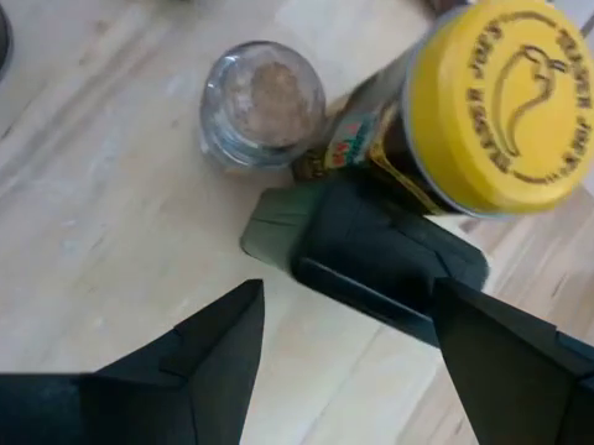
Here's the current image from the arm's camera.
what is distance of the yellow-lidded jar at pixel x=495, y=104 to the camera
0.082 m
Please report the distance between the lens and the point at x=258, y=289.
0.095 m
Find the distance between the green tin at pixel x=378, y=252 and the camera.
0.105 m
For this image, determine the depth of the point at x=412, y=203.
0.104 m
